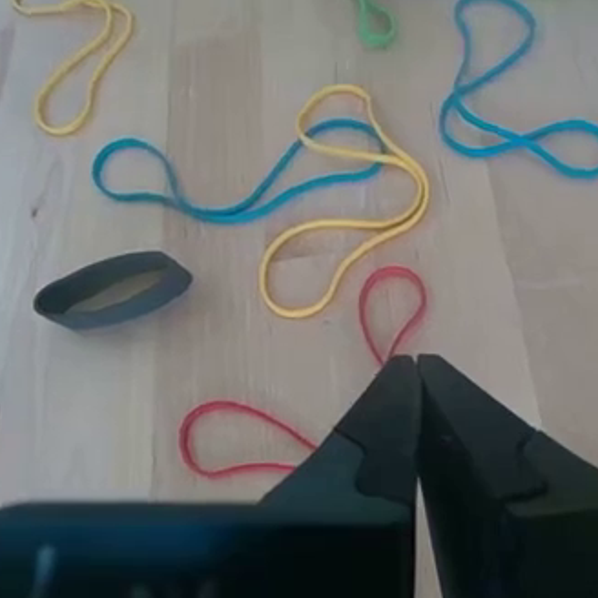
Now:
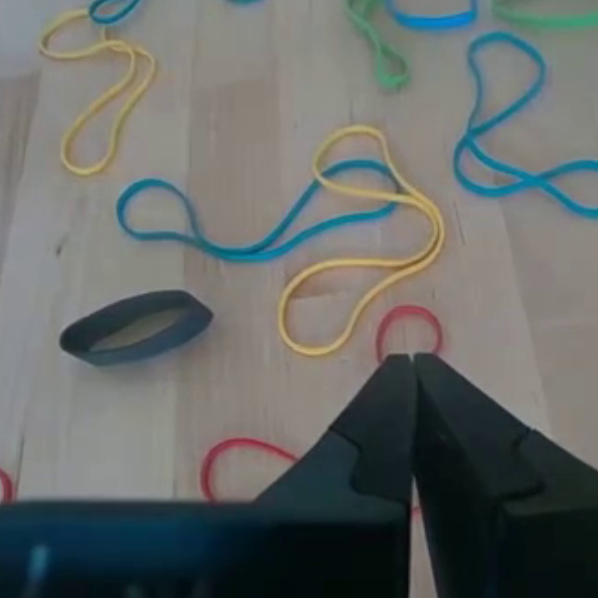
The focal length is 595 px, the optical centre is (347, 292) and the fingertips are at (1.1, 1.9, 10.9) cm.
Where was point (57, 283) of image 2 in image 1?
[32, 245]
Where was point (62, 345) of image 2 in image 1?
[37, 308]
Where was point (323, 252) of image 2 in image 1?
[306, 213]
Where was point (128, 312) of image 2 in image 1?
[105, 275]
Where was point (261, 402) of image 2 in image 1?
[242, 364]
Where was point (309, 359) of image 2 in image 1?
[291, 320]
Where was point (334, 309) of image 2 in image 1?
[317, 270]
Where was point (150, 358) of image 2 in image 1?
[128, 321]
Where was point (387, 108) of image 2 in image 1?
[372, 66]
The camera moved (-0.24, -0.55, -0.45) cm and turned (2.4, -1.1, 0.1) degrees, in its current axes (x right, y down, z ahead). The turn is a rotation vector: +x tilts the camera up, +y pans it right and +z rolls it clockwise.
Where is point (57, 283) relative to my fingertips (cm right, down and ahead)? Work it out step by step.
In image 1: (32, 245)
Lens distortion: small
Corrected for the turn = (32, 245) rotated by (-2.4, 1.1, -0.1) degrees = (47, 271)
Disparity in y = 271 - 283 = -12 px
Pixels from centre = 271 - 292 = -21 px
Depth = (focal length * move down - pixels from centre * move ahead) / disparity = (595 * (-0.55) - (-21) * (-0.45)) / (-12) = (-327.25 - 9.45) / (-12) = -336.7 / (-12) = 28.1 cm
Right of the camera: about -13.8 cm
Down from the camera: about -0.4 cm
Offset = (right, down, depth) - fingertips = (-13.8, -0.4, 28.1) - (1.1, 1.9, 10.9) = (-14.9, -2.3, 17.2) cm
Would closing now pinch that exact spot? no
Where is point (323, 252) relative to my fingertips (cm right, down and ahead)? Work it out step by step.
In image 1: (306, 213)
Lens distortion: small
Corrected for the turn = (306, 213) rotated by (-2.4, 1.1, -0.1) degrees = (318, 238)
Disparity in y = 238 - 252 = -14 px
Pixels from centre = 238 - 292 = -54 px
Depth = (focal length * move down - pixels from centre * move ahead) / disparity = (595 * (-0.55) - (-54) * (-0.45)) / (-14) = (-327.25 - 24.3) / (-14) = -351.55 / (-14) = 25.1 cm
Right of the camera = (x - centre x) * depth / focal length = (323 - 347) * 25.1 / 595 = -1.0 cm
Down from the camera = (y - centre y) * depth / focal length = (252 - 292) * 25.1 / 595 = -1.7 cm
Offset = (right, down, depth) - fingertips = (-1.0, -1.7, 25.1) - (1.1, 1.9, 10.9) = (-2.1, -3.6, 14.2) cm
Would closing now pinch that exact spot? no
